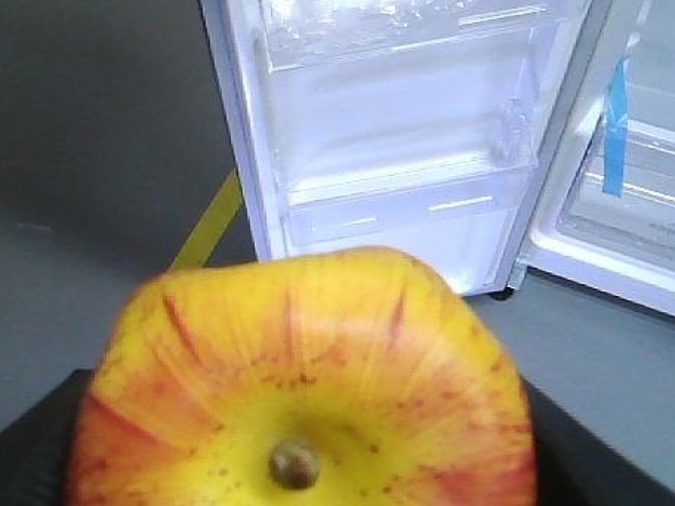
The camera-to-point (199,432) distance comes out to 95 millimeters.
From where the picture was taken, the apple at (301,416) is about 97 millimeters away.
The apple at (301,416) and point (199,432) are 14 millimeters apart.
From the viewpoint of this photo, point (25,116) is 1503 millimeters away.
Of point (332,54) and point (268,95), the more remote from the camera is point (268,95).
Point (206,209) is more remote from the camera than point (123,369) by 1266 millimeters.
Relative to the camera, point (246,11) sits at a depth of 599 millimeters.
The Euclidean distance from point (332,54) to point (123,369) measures 533 millimeters.
